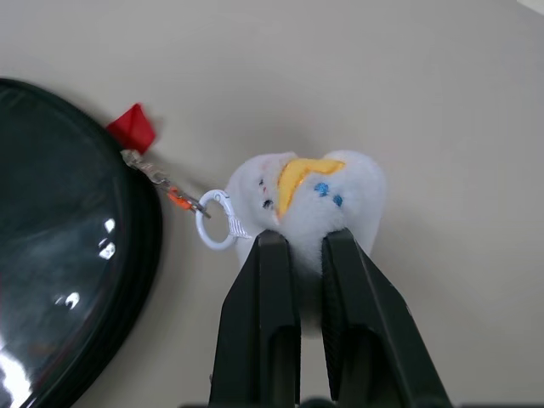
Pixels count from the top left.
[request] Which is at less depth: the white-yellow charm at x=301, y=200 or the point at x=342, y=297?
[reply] the point at x=342, y=297
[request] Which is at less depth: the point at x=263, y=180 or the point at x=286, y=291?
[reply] the point at x=286, y=291
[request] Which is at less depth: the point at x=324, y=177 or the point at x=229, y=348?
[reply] the point at x=229, y=348
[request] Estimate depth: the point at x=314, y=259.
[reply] 8.2 cm
